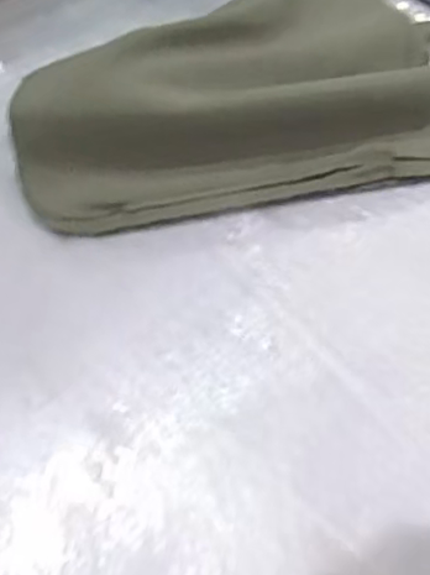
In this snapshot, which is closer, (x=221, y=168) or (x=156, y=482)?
(x=156, y=482)

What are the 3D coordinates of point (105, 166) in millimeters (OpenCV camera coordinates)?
(-117, -130, 814)

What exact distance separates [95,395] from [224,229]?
21.7 cm

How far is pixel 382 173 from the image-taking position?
0.803 m

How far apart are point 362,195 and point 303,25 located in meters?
0.248

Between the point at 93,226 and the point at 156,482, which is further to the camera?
the point at 93,226

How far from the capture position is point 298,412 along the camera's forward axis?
25.89 inches

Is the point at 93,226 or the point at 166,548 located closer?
the point at 166,548

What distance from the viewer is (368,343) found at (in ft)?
2.266

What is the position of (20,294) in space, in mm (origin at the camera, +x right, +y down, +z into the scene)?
(-187, 6, 750)

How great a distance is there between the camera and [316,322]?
2.302 ft

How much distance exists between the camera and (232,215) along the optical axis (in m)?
0.799

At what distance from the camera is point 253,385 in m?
0.676

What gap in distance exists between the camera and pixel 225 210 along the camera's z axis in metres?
0.804

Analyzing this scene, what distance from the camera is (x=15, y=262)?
2.559 feet

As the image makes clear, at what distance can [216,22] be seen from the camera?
0.870 meters

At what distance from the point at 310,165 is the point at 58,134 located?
0.271m

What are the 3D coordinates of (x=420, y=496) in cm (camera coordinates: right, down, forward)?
(16.0, 16.0, 60.9)

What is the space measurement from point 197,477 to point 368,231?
302mm

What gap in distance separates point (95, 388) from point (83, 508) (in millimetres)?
105

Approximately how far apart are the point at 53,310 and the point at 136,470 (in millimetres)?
183
